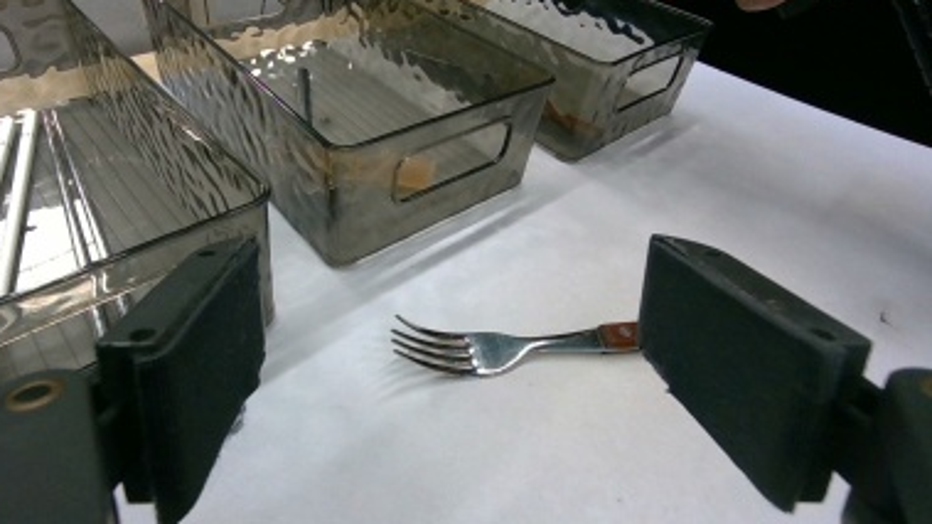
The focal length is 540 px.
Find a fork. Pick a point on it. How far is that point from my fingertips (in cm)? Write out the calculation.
Where the fingertips would meet: pixel (455, 265), depth ≈ 11.4 cm
Fork: pixel (478, 353), depth ≈ 25.0 cm
Forward = object depth - fingertip depth = 25.0 - 11.4 = 13.6 cm
Right of the fingertips ≈ 2.2 cm
Down from the fingertips ≈ 5.0 cm
Total distance = sqrt(forward^2 + right^2 + down^2) = sqrt(13.6^2 + 2.2^2 + 5.0^2) = 14.7 cm
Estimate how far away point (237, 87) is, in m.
0.290
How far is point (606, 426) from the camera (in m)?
0.228
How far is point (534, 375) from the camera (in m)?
0.245
